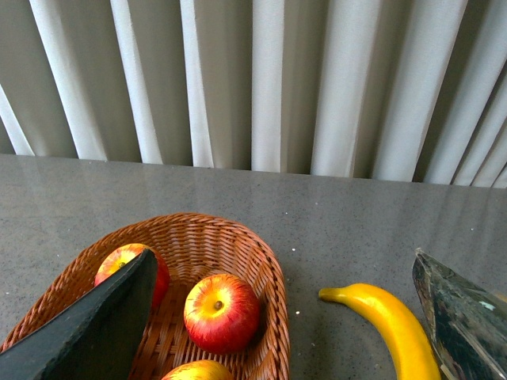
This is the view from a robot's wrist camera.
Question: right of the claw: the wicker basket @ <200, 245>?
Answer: no

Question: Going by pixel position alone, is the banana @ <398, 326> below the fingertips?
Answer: Yes.

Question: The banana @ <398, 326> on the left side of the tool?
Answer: no

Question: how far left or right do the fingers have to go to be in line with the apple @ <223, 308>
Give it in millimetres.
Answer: From here, 36 mm left.

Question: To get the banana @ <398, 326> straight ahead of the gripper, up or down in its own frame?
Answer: Go down.

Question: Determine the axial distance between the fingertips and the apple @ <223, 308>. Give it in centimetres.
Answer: 11.5 cm along the approach axis.

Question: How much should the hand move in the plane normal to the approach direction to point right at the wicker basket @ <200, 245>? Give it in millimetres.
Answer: It's 78 mm left and 194 mm down.

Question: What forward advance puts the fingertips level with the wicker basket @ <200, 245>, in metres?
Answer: Around 0.246 m to go.

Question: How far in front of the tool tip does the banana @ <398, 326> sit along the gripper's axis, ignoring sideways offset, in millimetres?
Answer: About 127 mm along the axis.

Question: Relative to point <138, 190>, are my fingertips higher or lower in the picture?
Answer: In the picture, the fingertips appear lower than point <138, 190>.

